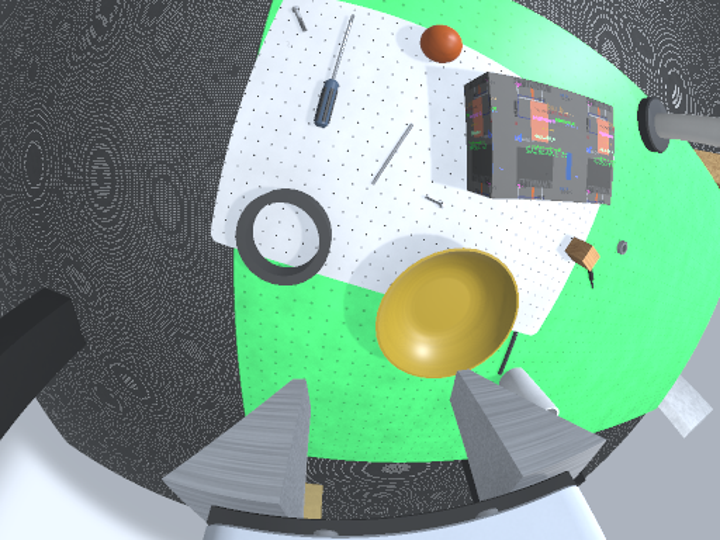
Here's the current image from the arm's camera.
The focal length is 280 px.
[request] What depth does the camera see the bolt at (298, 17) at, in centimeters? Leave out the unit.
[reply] 19.8
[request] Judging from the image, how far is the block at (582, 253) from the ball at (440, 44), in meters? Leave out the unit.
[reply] 0.287
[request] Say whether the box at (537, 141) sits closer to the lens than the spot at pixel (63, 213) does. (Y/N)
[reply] Y
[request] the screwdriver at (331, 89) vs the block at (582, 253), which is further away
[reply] block
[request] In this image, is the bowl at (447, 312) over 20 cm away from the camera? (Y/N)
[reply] Y
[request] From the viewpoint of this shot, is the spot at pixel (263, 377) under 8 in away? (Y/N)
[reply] N
